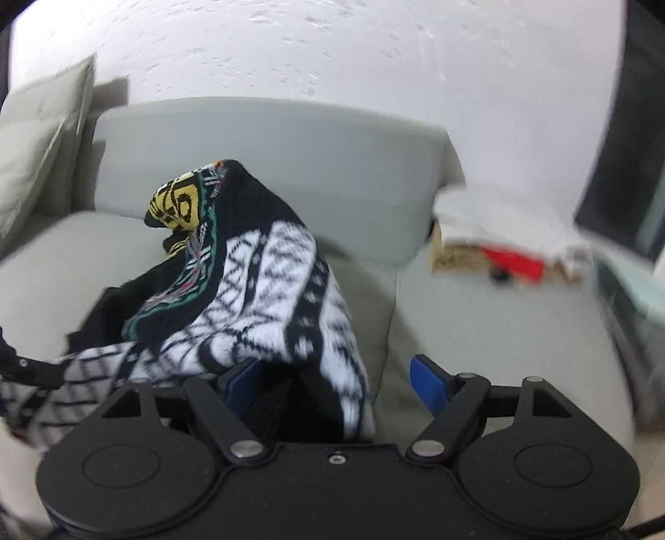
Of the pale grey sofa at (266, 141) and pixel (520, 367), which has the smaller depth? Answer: Pixel (520, 367).
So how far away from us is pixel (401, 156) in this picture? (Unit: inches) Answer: 18.9 in.
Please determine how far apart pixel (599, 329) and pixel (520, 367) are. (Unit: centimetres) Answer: 15.8 cm.
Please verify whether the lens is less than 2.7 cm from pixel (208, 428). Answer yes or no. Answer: No.
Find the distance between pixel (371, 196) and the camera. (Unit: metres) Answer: 0.502 m.
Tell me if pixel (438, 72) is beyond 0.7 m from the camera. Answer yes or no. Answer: No.
